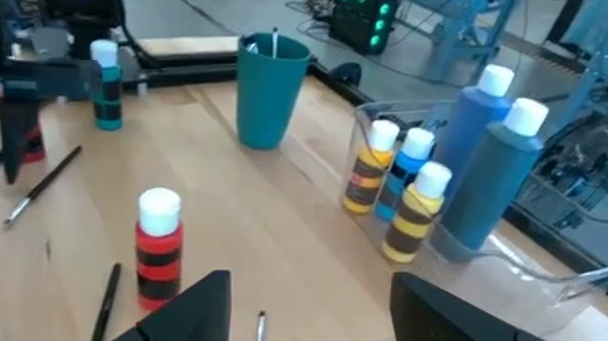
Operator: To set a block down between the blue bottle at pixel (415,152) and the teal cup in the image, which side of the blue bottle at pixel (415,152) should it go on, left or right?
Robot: Left
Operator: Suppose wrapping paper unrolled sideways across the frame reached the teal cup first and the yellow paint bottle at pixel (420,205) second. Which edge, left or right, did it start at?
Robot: Left
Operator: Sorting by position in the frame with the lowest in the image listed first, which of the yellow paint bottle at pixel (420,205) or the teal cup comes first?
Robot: The yellow paint bottle
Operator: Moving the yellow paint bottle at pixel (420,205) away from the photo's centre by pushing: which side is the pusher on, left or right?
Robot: Left
